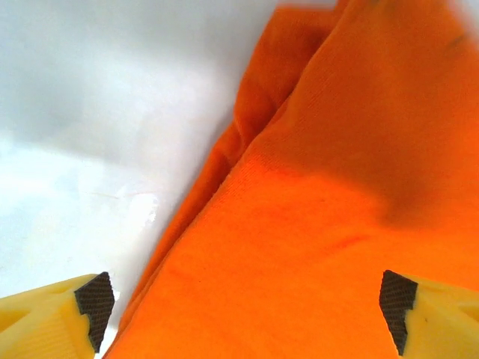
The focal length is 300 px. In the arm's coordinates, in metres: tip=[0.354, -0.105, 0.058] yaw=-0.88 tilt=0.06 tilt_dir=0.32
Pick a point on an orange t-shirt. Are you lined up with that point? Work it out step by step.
Orange t-shirt: pixel (337, 188)
Going straight down, the gripper lands at: (242, 224)
Offset right in the image ≈ 0.040 m
Offset up in the image ≈ 0.017 m
Image right, in the arm's axes = (cos(yaw), sin(yaw)) = (cos(-0.88), sin(-0.88)) = (0.637, -0.771)
Image up, in the arm's axes = (-sin(yaw), cos(yaw)) = (0.771, 0.637)
Move = offset right × image right + offset up × image up = 0.040 × (0.637, -0.771) + 0.017 × (0.771, 0.637) = (0.039, -0.020) m
Target = tip + move = (0.354, -0.105) + (0.039, -0.020) = (0.393, -0.125) m
Length of the move = √(0.039² + (-0.020)²) = 0.044 m
Lined up (within 0.02 m)? 0.044 ≥ 0.02, so no
